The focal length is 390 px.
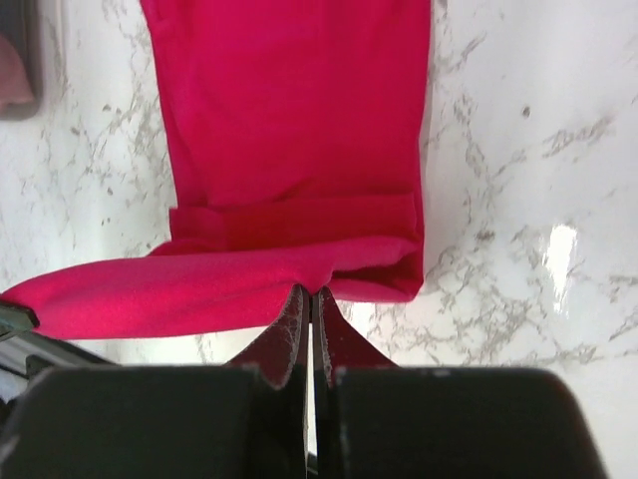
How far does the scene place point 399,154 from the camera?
0.906 ft

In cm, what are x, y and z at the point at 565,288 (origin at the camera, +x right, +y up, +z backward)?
(16.1, -3.1, -25.0)

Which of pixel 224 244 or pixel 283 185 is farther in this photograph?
pixel 224 244

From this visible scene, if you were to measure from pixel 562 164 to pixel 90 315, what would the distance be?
303 mm

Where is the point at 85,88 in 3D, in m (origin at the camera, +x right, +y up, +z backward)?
(-0.264, 0.173, -0.438)

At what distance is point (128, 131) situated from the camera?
416 millimetres

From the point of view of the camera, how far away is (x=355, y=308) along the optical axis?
0.322 metres

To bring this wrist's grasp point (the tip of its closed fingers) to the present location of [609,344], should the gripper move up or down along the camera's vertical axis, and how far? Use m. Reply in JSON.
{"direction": "down", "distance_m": 0.045}

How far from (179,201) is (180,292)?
7.29 inches

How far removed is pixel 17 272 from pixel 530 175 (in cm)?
66.7

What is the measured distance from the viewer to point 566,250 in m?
0.246

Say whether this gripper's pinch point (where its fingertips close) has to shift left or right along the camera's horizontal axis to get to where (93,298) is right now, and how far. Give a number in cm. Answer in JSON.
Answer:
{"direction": "left", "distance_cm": 12.9}

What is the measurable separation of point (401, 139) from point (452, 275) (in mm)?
105

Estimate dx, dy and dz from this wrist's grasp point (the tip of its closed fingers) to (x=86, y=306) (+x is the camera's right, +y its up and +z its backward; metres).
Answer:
(-0.135, -0.019, -0.081)

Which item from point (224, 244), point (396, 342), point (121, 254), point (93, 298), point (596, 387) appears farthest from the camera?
point (121, 254)

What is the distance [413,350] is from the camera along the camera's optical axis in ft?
0.997

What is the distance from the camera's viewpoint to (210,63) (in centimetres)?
31.6

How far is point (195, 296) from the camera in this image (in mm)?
200

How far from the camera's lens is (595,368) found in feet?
0.815

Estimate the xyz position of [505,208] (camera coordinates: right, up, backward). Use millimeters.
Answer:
(126, 22, -259)

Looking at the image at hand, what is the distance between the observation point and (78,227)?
48.2 cm

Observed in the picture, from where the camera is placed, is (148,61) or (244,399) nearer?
(244,399)

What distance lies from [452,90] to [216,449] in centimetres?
28.0

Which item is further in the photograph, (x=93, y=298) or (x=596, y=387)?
(x=596, y=387)

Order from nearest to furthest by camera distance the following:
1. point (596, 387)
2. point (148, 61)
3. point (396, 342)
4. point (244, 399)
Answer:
point (244, 399) < point (596, 387) < point (396, 342) < point (148, 61)

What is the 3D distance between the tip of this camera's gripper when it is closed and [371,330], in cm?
18.3

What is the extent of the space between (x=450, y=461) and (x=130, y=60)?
1.537ft
